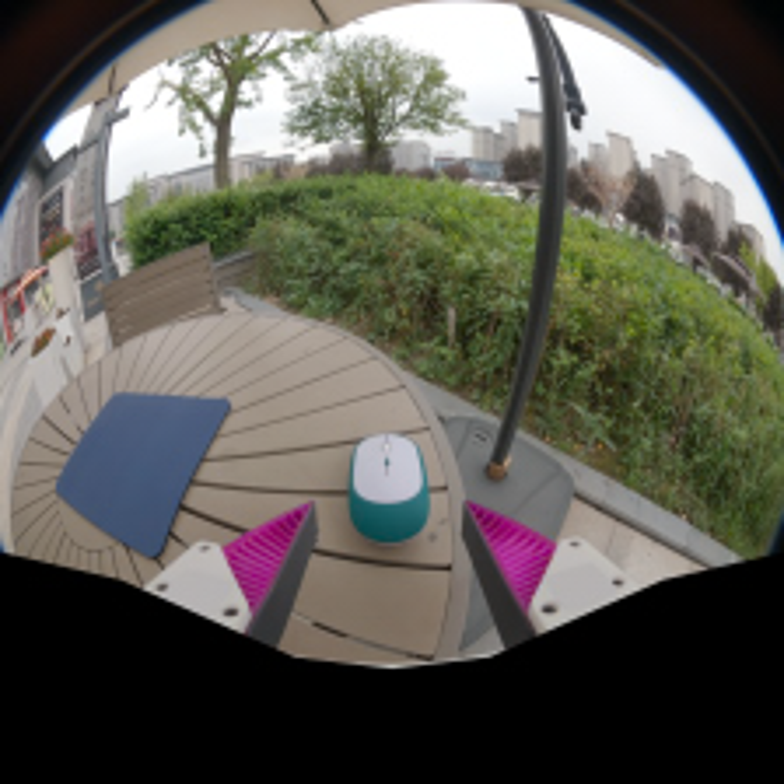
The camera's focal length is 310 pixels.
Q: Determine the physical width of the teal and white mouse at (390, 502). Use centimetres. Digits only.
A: 5.2
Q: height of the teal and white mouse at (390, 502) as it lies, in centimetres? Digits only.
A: 3.2
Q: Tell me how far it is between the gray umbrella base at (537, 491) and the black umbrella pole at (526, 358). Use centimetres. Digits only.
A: 51.5
